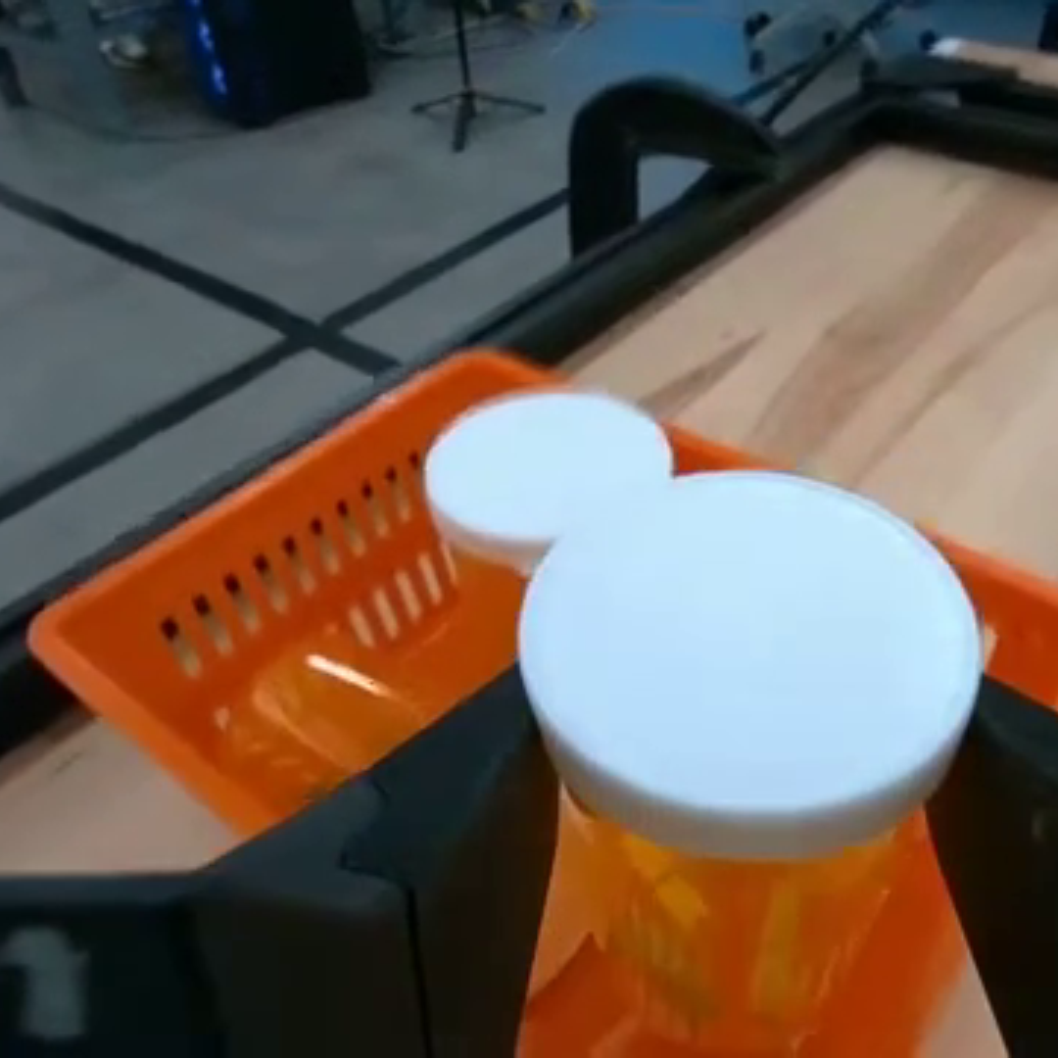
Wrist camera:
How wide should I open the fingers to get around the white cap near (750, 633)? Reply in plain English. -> To fit around the white cap near (750, 633), the fingers should spread 0.042 m.
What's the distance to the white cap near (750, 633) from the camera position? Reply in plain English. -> Relative to the camera, the white cap near (750, 633) sits at a depth of 0.091 m.
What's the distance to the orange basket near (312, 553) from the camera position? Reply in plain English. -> The z-distance from the camera to the orange basket near (312, 553) is 0.194 m.
